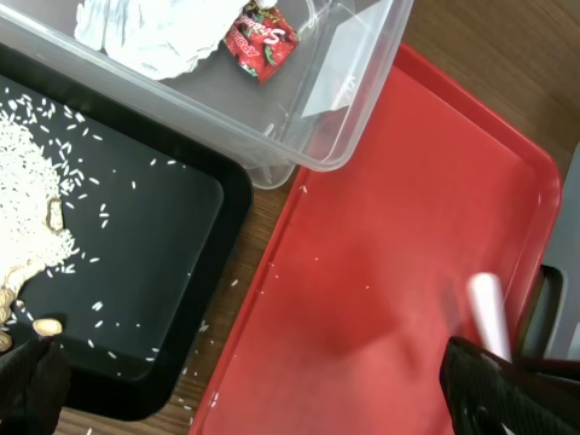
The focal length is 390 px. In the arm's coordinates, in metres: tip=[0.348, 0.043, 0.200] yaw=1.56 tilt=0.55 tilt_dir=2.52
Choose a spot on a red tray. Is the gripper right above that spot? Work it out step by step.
Red tray: at (435, 212)
Going straight down, the gripper lands at: (160, 259)
Gap right in the image ≈ 0.263 m
Gap up in the image ≈ 0.037 m
Image right, in the arm's axes = (cos(yaw), sin(yaw)) = (cos(1.56), sin(1.56)) = (0.011, 1.000)
Image up, in the arm's axes = (-sin(yaw), cos(yaw)) = (-1.000, 0.011)
Move = gap right × image right + gap up × image up = 0.263 × (0.011, 1.000) + 0.037 × (-1.000, 0.011) = (-0.034, 0.263) m
Target = tip + move = (0.348, 0.043) + (-0.034, 0.263) = (0.314, 0.306) m
Distance to move = √((-0.034)² + 0.263²) = 0.265 m
Lined up (within 0.02 m)? 0.265 ≥ 0.02, so no
